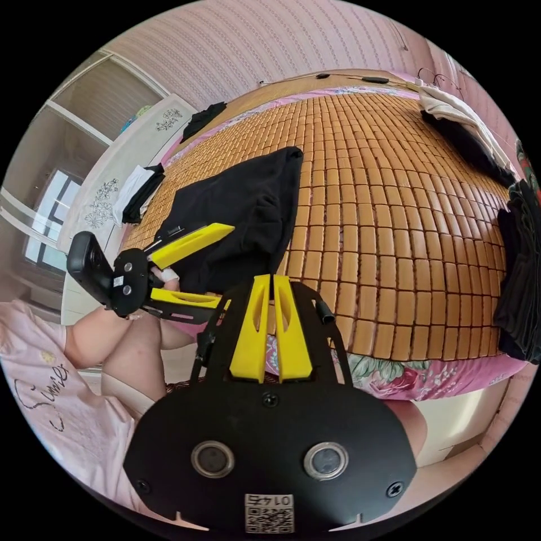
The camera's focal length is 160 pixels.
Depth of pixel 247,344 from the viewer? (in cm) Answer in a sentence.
The depth is 7.0 cm.

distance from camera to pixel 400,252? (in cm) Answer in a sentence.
The camera is 17.3 cm from pixel 400,252.

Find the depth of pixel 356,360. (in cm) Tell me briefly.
Close to 16.8 cm.

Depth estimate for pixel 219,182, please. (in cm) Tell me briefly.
Approximately 36.6 cm.

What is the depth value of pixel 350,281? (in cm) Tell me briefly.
Maybe 19.7 cm.

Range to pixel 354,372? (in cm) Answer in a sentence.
I'd estimate 16.5 cm.

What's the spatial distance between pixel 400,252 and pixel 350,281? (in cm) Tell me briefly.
Roughly 8.5 cm in a straight line.

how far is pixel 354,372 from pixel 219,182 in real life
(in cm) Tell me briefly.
Somewhere around 49.2 cm.

